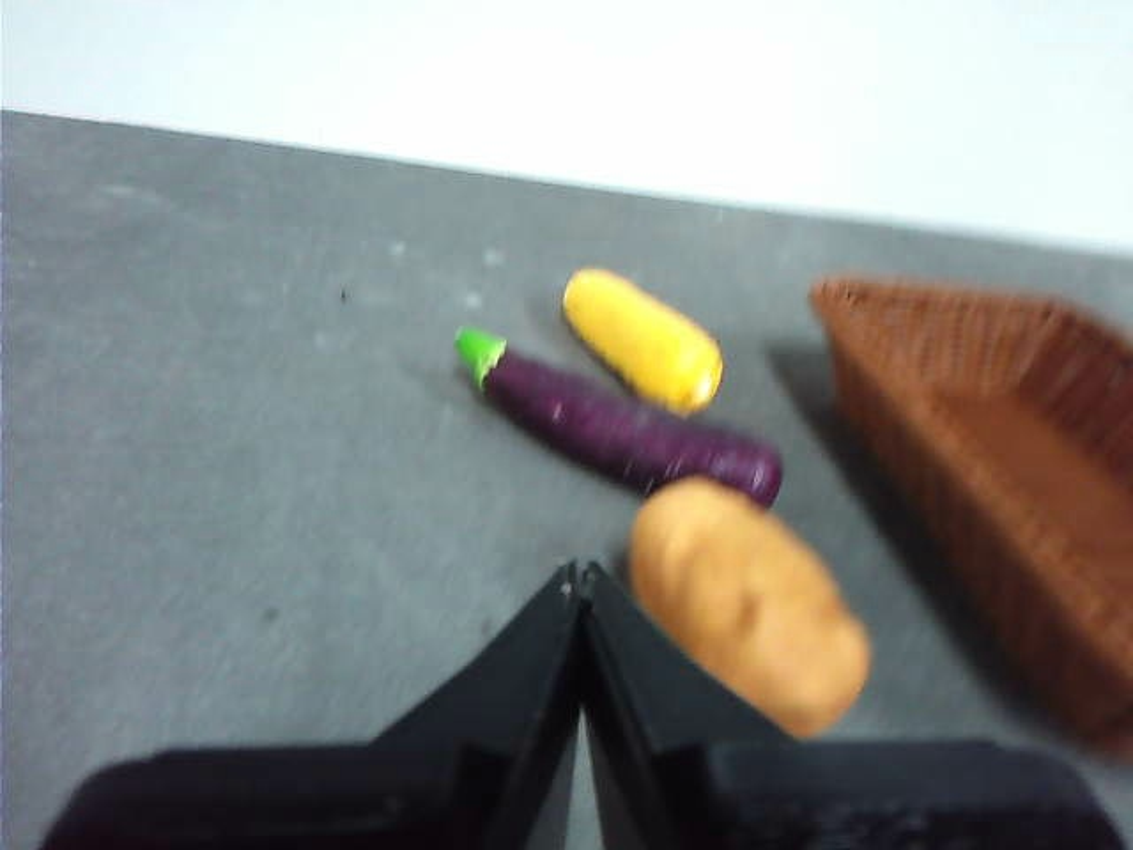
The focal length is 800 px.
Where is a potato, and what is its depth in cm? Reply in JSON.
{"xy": [753, 604], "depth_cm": 24.2}
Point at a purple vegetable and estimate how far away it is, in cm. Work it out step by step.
Position in the image: (620, 424)
Opposite edges: (469, 376), (776, 496)
Apparent span = √((776 − 469)² + (496 − 376)²) = 330 px
Physical span ≈ 15.8 cm
Depth = focal length × physical span ÷ apparent span = 800 × 15.8 ÷ 330 = 38.3 cm
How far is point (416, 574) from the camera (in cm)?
30.0
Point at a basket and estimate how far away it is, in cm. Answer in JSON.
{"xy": [1009, 445], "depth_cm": 45.7}
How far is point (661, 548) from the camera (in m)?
0.269
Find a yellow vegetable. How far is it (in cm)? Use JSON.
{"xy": [641, 339], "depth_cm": 43.3}
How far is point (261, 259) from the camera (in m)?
0.496
